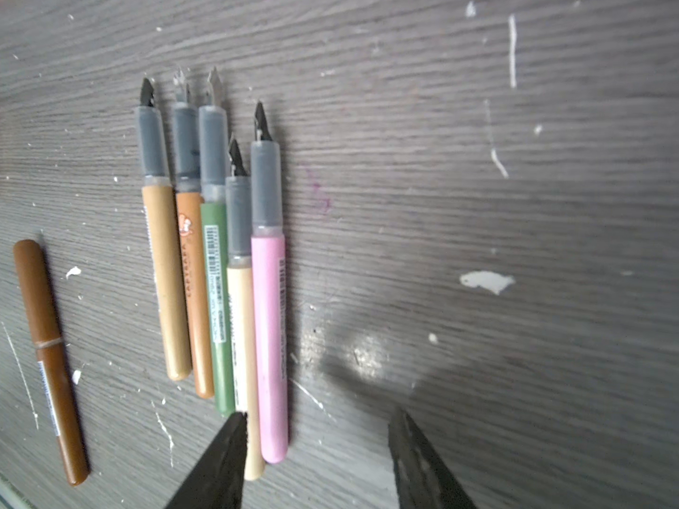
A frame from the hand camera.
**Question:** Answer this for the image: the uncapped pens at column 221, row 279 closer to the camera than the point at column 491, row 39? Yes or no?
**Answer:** No

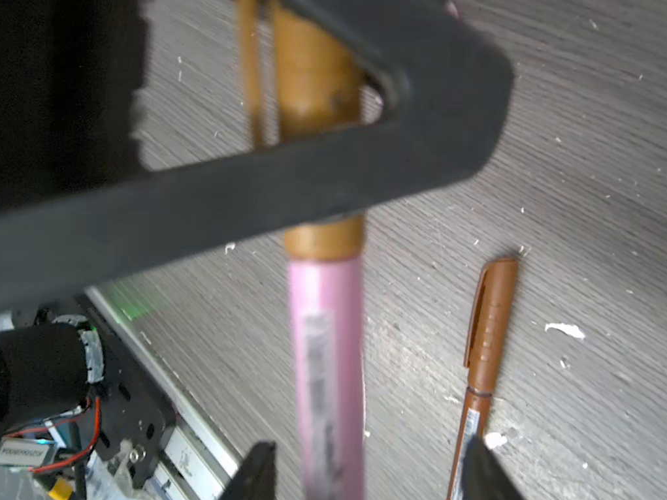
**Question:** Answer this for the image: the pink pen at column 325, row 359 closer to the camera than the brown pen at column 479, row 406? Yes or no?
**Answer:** Yes

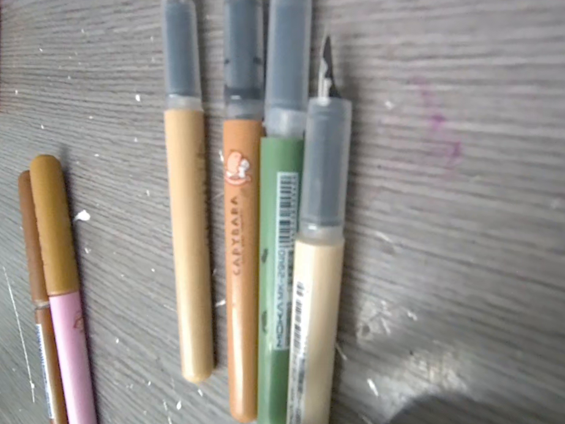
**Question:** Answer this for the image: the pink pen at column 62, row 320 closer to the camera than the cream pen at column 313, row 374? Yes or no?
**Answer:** No

